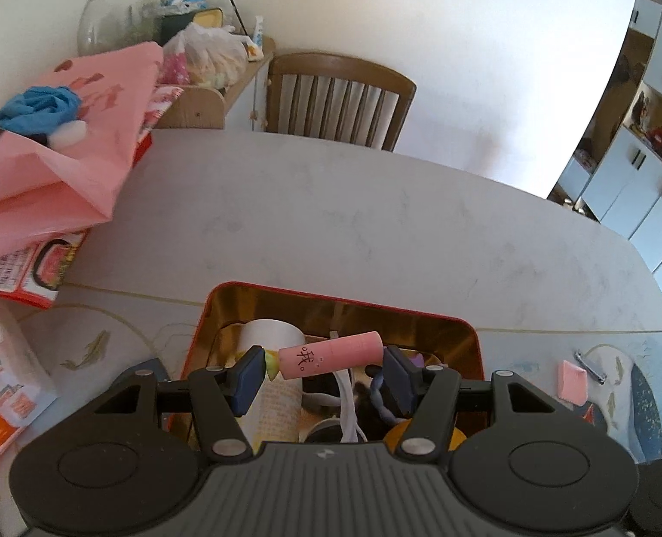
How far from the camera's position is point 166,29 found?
48.3 cm

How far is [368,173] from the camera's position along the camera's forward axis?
0.42 m

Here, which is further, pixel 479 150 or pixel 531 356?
pixel 479 150

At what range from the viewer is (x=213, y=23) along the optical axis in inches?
22.88

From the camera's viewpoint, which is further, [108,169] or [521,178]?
[521,178]

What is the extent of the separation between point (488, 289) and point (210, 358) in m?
0.28

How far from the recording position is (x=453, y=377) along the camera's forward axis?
0.303 feet

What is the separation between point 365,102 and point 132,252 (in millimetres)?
899

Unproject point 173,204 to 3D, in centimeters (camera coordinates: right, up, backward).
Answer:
(-17.5, 7.2, -32.4)

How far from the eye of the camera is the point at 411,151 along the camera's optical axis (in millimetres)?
1138

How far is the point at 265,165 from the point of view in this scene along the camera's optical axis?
1.303 feet

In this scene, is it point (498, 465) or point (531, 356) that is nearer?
point (498, 465)

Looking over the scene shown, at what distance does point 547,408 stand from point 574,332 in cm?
34.8

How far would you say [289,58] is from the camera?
2.613ft

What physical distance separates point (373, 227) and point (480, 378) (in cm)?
21.3

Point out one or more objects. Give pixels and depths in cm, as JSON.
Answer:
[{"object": "pink bag", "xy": [70, 162], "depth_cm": 12.9}, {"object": "open red tin", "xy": [470, 329], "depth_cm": 20.5}, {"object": "pale tabletop", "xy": [371, 213], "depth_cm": 36.9}, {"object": "wooden chair", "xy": [341, 101], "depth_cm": 94.3}, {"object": "pink tube", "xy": [332, 355], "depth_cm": 14.5}]

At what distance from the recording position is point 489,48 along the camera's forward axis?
802mm

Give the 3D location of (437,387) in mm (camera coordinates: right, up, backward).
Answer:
(32, -35, -87)
